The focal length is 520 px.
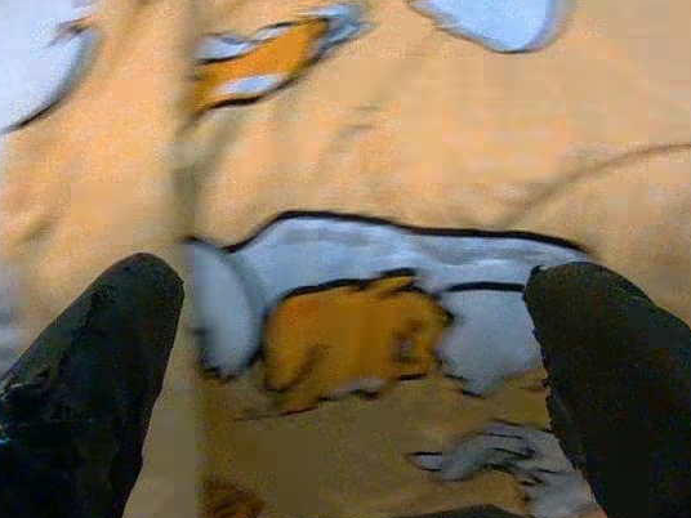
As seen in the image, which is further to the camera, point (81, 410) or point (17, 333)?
point (17, 333)

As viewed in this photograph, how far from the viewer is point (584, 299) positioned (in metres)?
0.088

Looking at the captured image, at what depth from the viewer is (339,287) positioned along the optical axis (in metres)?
0.363

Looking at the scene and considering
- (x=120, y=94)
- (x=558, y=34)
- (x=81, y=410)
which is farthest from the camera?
(x=558, y=34)

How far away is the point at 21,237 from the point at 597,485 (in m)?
0.360

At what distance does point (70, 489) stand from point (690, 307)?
16.12 inches

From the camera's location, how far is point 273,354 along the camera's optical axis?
0.381 meters

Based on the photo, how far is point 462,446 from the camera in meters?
0.496

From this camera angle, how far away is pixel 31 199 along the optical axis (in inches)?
13.41

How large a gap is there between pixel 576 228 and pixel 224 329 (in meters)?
0.252

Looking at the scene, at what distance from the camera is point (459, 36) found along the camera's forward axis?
1.436ft

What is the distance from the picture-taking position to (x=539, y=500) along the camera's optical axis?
571 millimetres

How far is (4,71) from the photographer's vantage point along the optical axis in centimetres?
44.9

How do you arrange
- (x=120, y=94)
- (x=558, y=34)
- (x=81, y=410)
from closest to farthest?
(x=81, y=410), (x=120, y=94), (x=558, y=34)

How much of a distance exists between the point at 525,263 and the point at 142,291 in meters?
0.317

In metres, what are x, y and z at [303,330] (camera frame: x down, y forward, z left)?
(0.051, 0.374, 0.031)

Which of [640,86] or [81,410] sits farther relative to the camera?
[640,86]

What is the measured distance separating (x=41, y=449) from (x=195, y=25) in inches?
16.31

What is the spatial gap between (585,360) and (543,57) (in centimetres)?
39.7

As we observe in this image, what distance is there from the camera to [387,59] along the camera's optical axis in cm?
41.6

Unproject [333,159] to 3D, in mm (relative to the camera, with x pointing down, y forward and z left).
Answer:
(-70, 360, 9)

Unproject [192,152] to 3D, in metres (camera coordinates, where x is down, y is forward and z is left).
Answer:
(-0.070, 0.333, 0.101)

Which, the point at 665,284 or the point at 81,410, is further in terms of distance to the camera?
the point at 665,284
